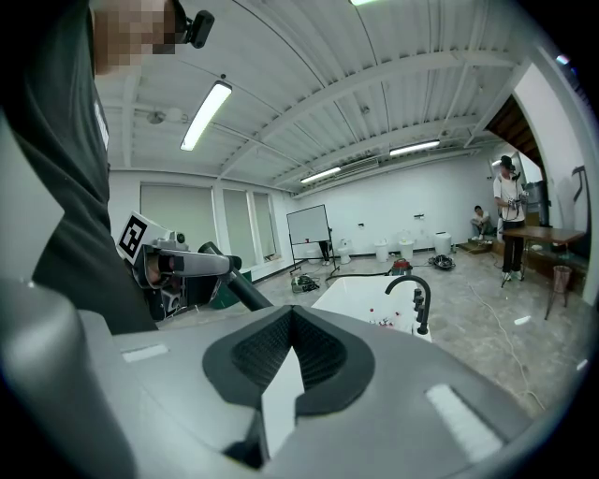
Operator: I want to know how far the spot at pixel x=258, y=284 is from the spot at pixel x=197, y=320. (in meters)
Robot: 1.744 meters.
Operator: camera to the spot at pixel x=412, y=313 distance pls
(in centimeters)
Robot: 86.8 centimeters.
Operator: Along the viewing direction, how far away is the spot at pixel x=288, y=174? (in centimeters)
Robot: 391.5 centimeters.
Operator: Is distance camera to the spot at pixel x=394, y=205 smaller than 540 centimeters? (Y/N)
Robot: Y.
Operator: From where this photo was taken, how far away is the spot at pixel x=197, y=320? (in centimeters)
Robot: 191.2 centimeters.
